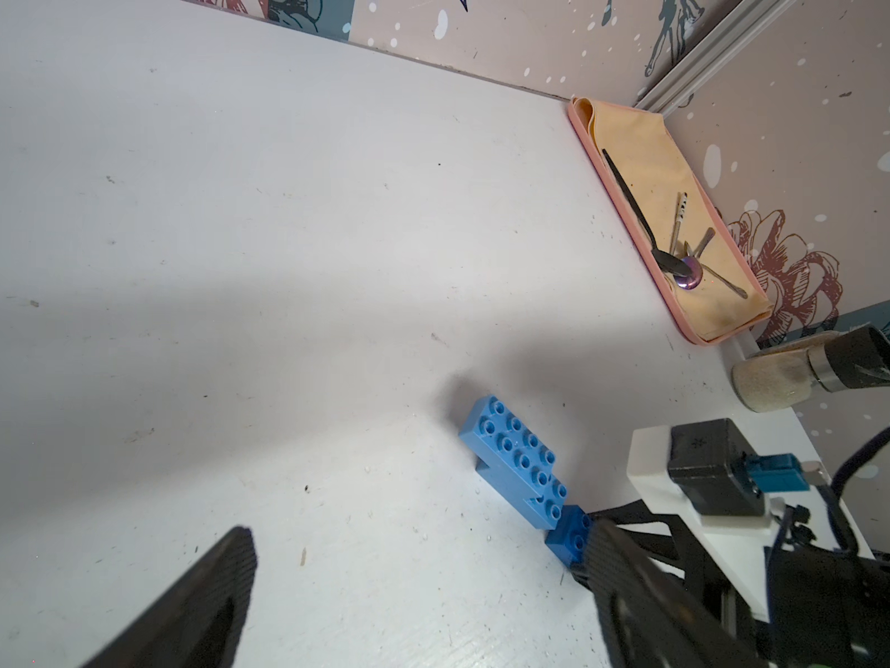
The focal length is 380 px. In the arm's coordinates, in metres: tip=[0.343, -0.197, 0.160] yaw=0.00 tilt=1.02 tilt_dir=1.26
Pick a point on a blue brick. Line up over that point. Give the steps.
Blue brick: at (566, 541)
Where the gripper would land: (303, 536)
Offset right in the image ≈ 0.180 m
Offset up in the image ≈ -0.004 m
Image right, in the arm's axes = (cos(yaw), sin(yaw)) = (cos(0.00), sin(0.00)) = (1.000, 0.000)
Image up, in the arm's axes = (-sin(yaw), cos(yaw)) = (0.000, 1.000)
Move = offset right × image right + offset up × image up = 0.180 × (1.000, 0.000) + (-0.004) × (0.000, 1.000) = (0.180, -0.004) m
Goal = tip + move = (0.343, -0.197) + (0.180, -0.004) = (0.523, -0.201) m
Length of the move = √(0.180² + (-0.004)²) = 0.180 m
Lined up already (within 0.02 m)? 0.180 ≥ 0.02, so no
